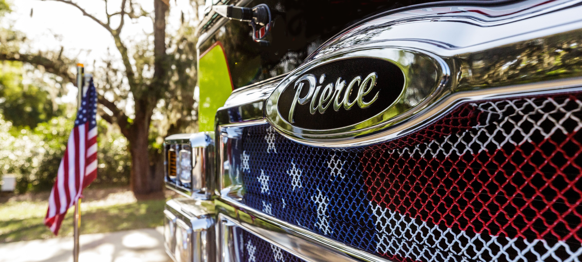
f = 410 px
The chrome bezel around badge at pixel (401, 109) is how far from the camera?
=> 30.6 inches
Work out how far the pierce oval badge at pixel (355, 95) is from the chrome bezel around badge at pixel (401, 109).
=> 4.8 inches
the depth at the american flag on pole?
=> 117.9 inches
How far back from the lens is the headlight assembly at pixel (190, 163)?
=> 64.8 inches
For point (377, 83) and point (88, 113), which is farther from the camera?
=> point (88, 113)
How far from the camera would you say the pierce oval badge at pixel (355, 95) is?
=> 34.2 inches
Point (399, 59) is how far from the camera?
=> 31.3 inches
